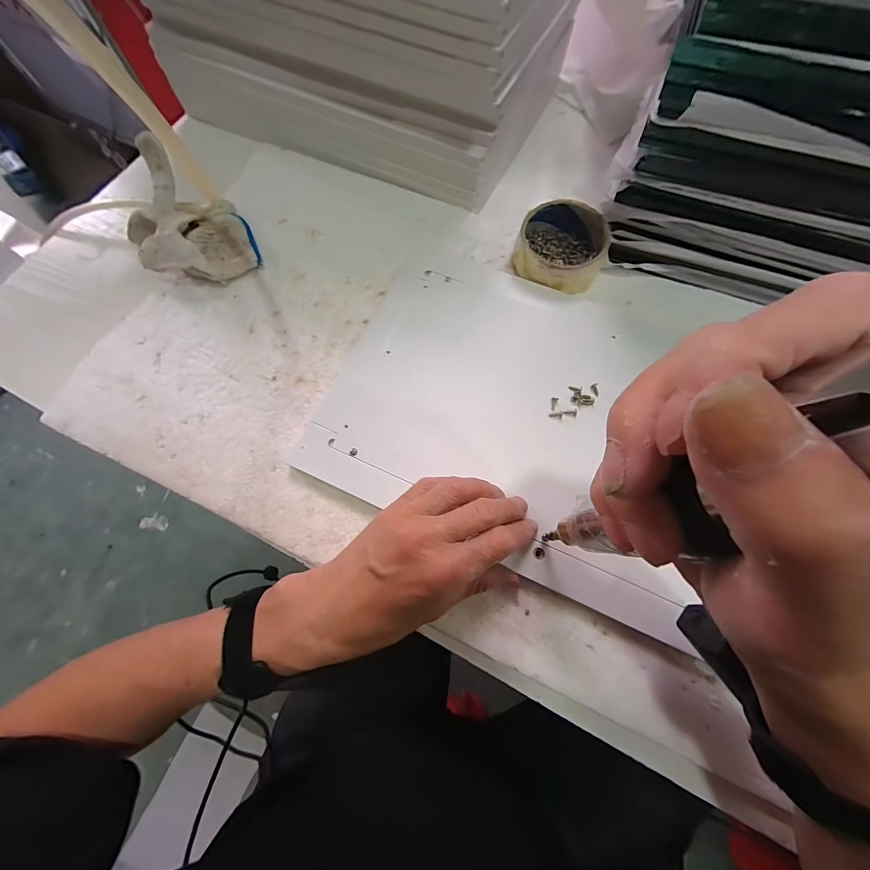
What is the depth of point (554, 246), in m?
0.343
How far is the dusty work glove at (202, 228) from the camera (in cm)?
37.5
